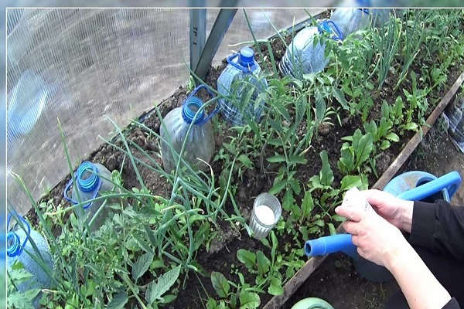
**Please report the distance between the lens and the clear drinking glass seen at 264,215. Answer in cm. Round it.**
186 centimetres

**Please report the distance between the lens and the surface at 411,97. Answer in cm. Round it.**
213 centimetres

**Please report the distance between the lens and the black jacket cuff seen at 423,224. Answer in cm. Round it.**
175 centimetres

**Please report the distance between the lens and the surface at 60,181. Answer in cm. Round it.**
181 centimetres

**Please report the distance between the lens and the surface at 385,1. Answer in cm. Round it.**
104 centimetres

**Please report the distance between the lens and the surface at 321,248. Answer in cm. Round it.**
175 centimetres

